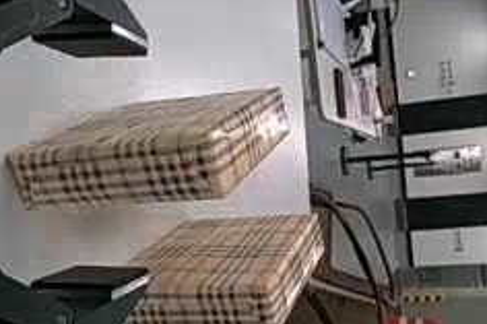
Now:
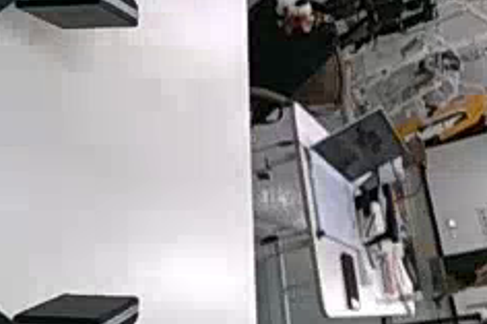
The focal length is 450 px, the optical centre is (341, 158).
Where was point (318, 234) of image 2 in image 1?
[319, 44]
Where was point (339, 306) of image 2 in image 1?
[332, 113]
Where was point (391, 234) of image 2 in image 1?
[375, 58]
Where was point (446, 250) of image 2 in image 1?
[402, 99]
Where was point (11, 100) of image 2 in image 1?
out of view
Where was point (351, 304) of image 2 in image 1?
[341, 113]
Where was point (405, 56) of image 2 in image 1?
out of view
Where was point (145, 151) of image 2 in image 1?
out of view
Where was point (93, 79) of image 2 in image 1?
out of view
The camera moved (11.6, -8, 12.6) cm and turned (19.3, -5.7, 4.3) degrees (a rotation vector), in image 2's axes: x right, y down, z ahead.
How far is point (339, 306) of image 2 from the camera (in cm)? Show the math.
Same point in image 1: (332, 113)
Lens distortion: small
With the camera's turn undone = (332, 113) rotated by (-19.3, 5.7, -4.3) degrees = (380, 266)
Shift in x = 380 - 339 = 41 px
Pixels from centre = 380 - 341 = 39 px
Depth = (focal length × move right - pixels from centre × move ahead) / shift = (450 × 11.6 - 39 × 12.6) / 41 = (5220 - 491.4) / 41 = 4728.6 / 41 = 115.3 cm
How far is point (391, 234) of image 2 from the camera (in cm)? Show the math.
Same point in image 1: (375, 58)
Lens distortion: small
With the camera's turn undone = (375, 58) rotated by (-19.3, 5.7, -4.3) degrees = (418, 207)
Shift in x = 418 - 391 = 27 px
Pixels from centre = 418 - 341 = 77 px
Depth = (focal length × move right - pixels from centre × move ahead) / shift = (450 × 11.6 - 77 × 12.6) / 27 = (5220 - 970.2) / 27 = 4249.8 / 27 = 157.4 cm
